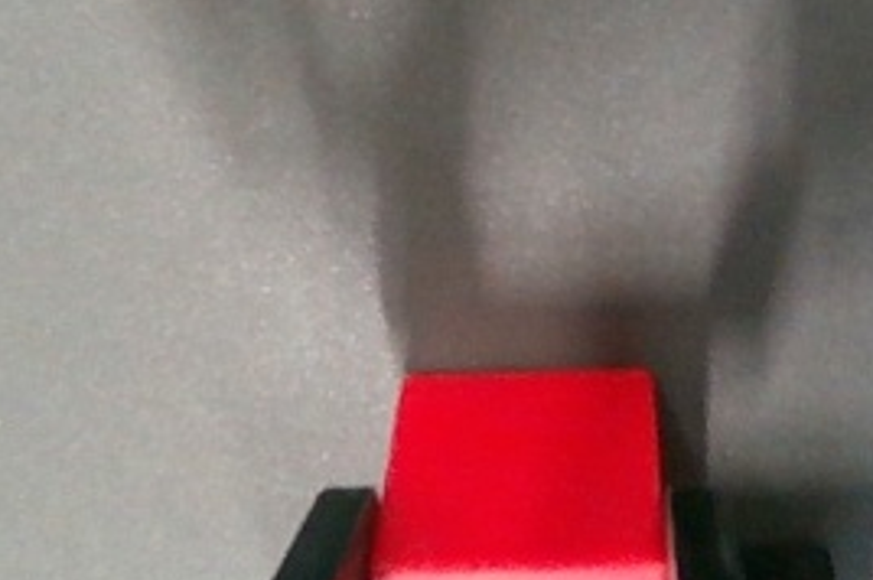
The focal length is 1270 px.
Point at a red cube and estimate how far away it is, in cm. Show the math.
Position in the image: (519, 562)
Endpoints: (376, 562), (666, 562)
Apparent size = 666 - 376 = 290 px
Actual size ≈ 3.3 cm
Distance from the camera = focal length × actual size / apparent size = 1270 × 3.3 / 290 = 14.5 cm
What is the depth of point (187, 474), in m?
0.181
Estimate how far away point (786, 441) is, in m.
0.178
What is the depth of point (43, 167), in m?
0.157
